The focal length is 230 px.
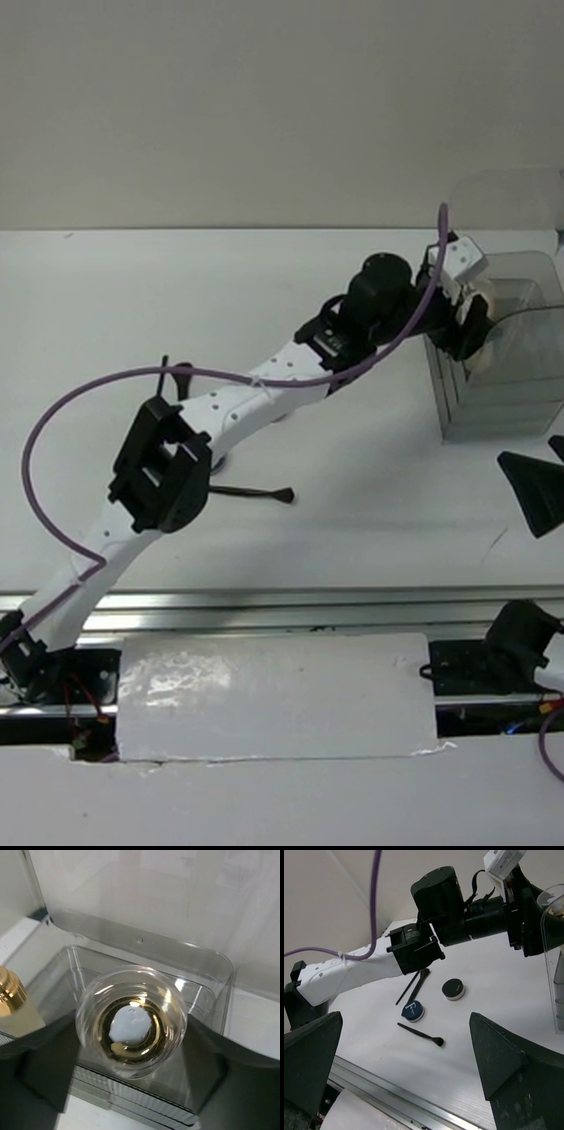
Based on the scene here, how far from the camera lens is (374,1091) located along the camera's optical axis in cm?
58.9

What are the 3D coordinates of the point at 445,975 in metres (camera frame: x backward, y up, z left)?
(-0.741, 0.048, -0.070)

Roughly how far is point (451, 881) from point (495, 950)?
1.439ft

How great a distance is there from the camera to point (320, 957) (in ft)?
3.119

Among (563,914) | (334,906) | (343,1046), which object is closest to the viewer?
(563,914)

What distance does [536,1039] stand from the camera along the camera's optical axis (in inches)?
19.35

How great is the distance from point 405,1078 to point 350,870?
919 mm

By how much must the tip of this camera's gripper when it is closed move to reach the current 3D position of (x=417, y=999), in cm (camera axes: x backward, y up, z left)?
(-58.0, -1.1, 0.9)

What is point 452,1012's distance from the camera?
633 mm

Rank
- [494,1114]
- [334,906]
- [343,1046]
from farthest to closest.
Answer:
[334,906]
[343,1046]
[494,1114]

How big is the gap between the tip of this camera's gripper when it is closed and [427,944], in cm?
22.7

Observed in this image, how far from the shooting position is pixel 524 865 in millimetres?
698

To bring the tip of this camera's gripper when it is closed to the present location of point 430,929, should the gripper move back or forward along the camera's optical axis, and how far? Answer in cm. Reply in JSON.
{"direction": "forward", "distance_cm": 21.0}

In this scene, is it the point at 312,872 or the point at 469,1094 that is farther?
the point at 312,872

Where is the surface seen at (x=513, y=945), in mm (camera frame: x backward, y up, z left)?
(-352, 68, -136)

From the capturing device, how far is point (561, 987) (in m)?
0.373

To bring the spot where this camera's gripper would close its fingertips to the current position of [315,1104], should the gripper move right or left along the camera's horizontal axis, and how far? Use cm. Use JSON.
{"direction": "left", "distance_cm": 4.1}

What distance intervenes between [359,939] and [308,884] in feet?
1.037

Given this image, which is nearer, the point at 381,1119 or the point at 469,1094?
the point at 469,1094

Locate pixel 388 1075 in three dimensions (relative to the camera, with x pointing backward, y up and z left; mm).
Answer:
(-597, -226, 94)

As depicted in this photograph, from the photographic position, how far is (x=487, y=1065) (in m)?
0.115

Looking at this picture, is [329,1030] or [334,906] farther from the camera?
[334,906]

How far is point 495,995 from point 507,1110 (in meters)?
0.537

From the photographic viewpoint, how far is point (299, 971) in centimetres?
41.1

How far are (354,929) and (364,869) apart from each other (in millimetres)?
267

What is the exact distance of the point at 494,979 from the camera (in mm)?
640

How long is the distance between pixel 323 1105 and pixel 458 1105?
0.382m
